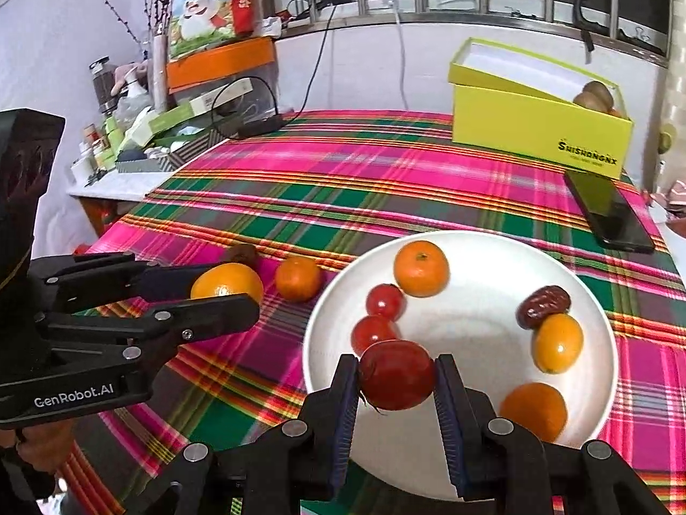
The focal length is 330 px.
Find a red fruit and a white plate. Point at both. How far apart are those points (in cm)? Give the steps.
Red fruit: at (387, 302), depth ≈ 21.5 cm
White plate: at (468, 321), depth ≈ 22.1 cm
Difference across the image ≈ 5.7 cm
Depth difference = 22.1 - 21.5 = 0.6 cm
Straight-line distance = √(difference across the image² + depth difference²) = √(5.7² + 0.6²) = 5.7 cm
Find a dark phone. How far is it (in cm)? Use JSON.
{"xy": [611, 217], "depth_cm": 30.2}
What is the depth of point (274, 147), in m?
0.52
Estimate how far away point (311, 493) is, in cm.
6.6
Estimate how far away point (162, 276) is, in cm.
14.4
